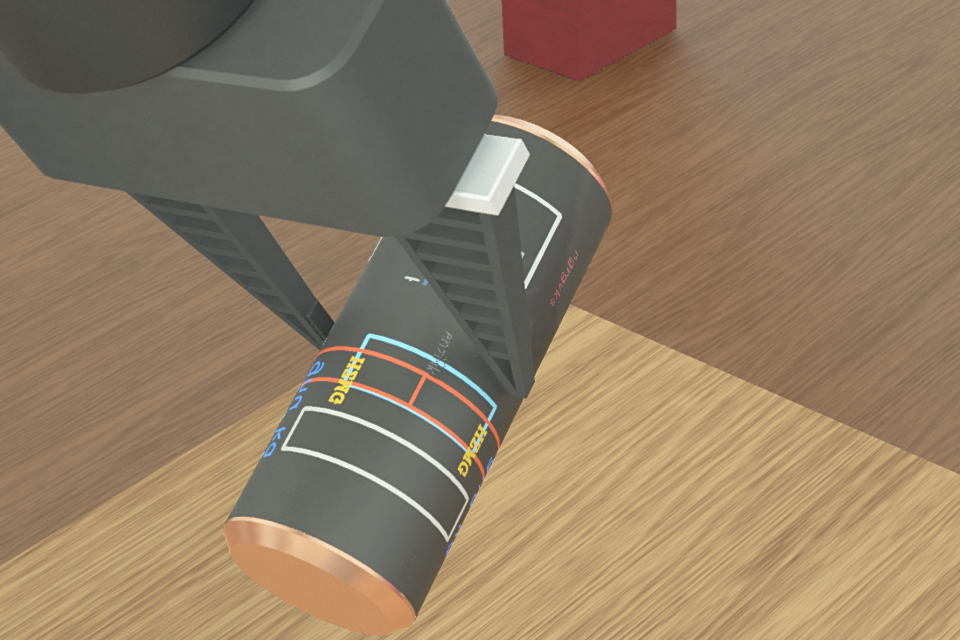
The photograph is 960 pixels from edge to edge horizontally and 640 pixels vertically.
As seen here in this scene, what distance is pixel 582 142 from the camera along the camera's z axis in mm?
3051

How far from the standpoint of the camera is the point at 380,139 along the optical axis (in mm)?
382

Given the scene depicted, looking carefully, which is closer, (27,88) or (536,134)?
(27,88)

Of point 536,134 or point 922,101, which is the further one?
point 922,101

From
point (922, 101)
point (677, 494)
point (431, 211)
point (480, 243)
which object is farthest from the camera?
point (922, 101)

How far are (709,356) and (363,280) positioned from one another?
205.4 cm

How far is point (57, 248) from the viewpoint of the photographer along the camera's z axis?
285.1 cm

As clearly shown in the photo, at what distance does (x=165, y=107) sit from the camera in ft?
1.300

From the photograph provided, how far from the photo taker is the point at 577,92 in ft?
10.494

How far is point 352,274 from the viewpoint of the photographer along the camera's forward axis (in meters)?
2.750

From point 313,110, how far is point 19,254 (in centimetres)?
255.1

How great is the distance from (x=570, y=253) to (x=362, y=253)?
2.293 meters

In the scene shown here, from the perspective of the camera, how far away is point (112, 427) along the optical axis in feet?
8.086

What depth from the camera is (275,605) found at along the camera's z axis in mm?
882

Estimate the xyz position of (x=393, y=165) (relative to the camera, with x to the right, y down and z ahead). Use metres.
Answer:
(-0.017, -0.031, 0.387)

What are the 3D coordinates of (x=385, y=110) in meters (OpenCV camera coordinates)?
(-0.018, -0.041, 0.379)

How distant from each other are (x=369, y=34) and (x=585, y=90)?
9.375ft
